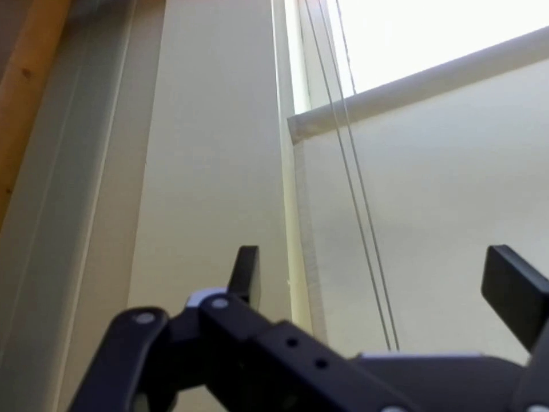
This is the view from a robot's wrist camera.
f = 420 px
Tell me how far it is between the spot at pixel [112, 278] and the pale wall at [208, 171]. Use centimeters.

12.6 centimeters

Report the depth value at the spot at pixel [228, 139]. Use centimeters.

38.0 centimeters

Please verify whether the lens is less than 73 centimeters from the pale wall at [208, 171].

Yes

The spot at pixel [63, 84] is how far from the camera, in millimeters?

601 millimeters

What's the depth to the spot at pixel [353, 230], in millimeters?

280 millimeters

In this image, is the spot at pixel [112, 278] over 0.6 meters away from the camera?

No

